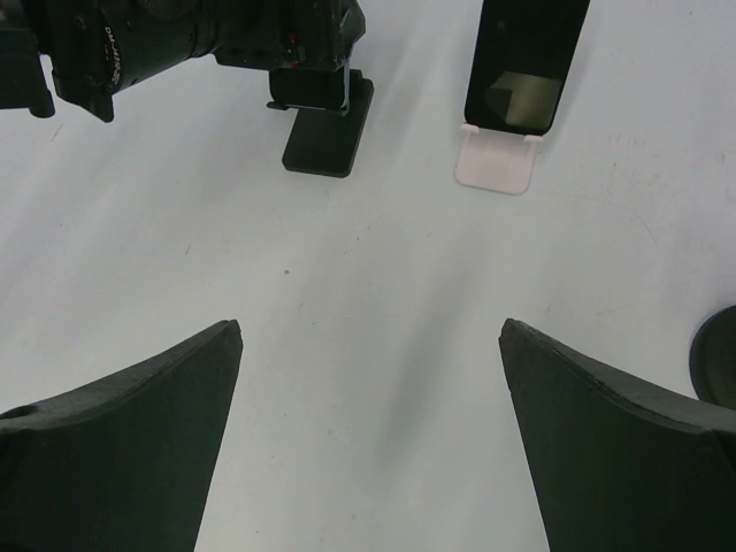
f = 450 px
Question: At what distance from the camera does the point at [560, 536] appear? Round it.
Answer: 10 centimeters

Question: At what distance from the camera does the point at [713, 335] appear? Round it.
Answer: 34 centimeters

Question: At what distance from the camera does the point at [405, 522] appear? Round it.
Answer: 33 centimeters

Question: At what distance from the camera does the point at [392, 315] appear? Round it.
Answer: 38 centimeters

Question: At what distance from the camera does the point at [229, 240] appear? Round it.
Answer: 43 centimeters

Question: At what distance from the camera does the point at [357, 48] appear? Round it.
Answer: 49 centimeters

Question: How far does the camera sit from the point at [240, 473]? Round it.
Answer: 36 centimeters

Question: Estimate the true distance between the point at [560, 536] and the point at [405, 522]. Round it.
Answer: 26 centimeters

